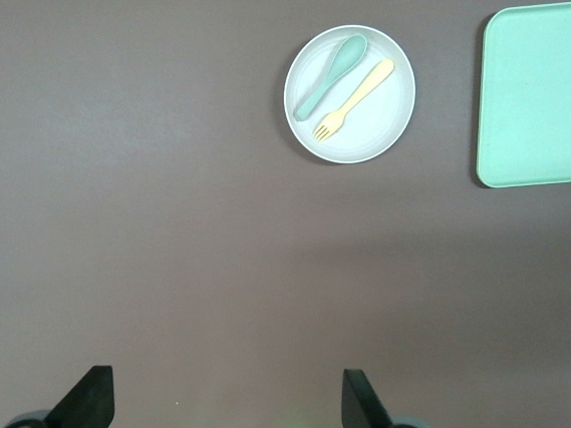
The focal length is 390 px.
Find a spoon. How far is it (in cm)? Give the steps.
Location: (351, 50)
Opposite edges: (304, 119), (362, 35)
Apparent size = √((362 - 304)² + (119 - 35)²) = 102 px
Actual size ≈ 14.6 cm
Depth = focal length × actual size / apparent size = 390 × 14.6 / 102 = 55.8 cm
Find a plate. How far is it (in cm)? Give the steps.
Location: (373, 125)
Opposite edges: (349, 25), (349, 162)
Apparent size = 162 - 25 = 137 px
Actual size ≈ 20.2 cm
Depth = focal length × actual size / apparent size = 390 × 20.2 / 137 = 57.5 cm
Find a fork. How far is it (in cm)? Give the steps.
Location: (331, 124)
Opposite edges: (315, 139), (393, 61)
Apparent size = √((393 - 315)² + (139 - 61)²) = 110 px
Actual size ≈ 16.1 cm
Depth = focal length × actual size / apparent size = 390 × 16.1 / 110 = 57.1 cm
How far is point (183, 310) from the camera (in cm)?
68.5
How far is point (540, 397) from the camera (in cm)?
72.6
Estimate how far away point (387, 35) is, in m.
0.59
